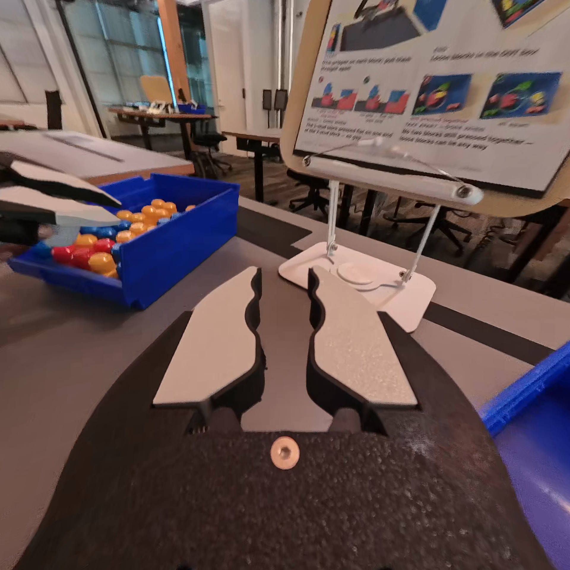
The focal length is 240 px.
i need the depth for the instruction sheet @ (432, 92)
Give it in centimeters. Roughly is fine. Number only.
Answer: 25
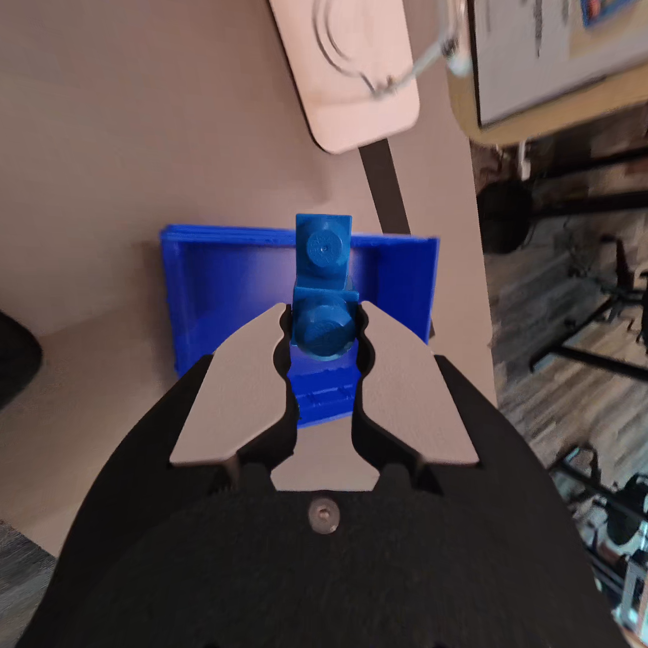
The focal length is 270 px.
i need the depth for the point at (227, 35)
Give it in centimeters. Roughly is fine. Number only.
Answer: 28
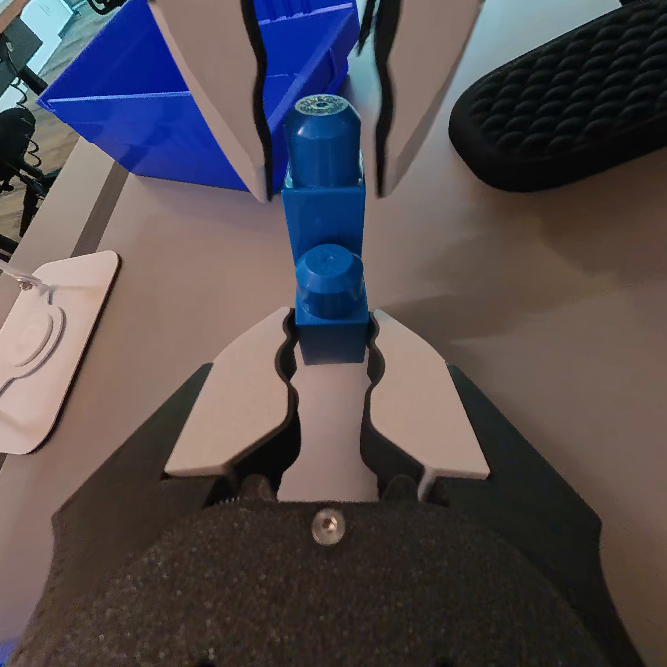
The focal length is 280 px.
i need the depth for the blue bin @ (144, 119)
Give it in centimeters. Roughly is fine. Number only.
Answer: 25
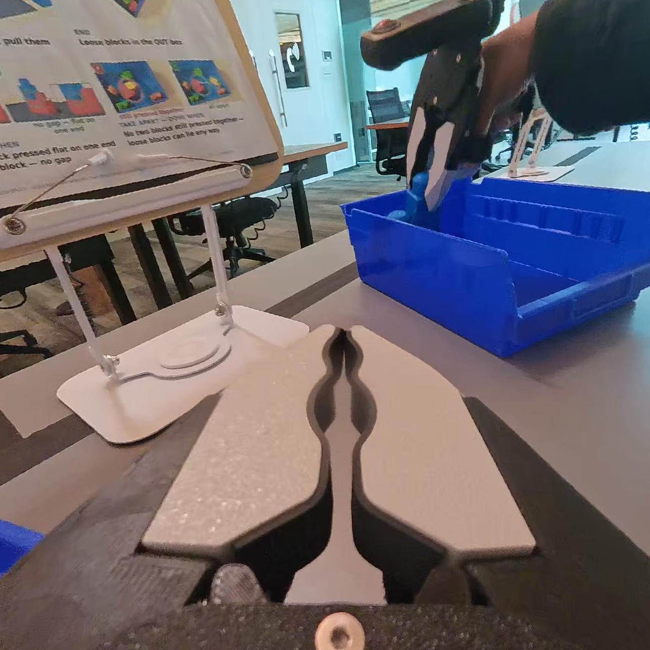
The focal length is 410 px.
i need the depth for the white stand @ (156, 378)
Give it in centimeters. Roughly is fine. Number only.
Answer: 41
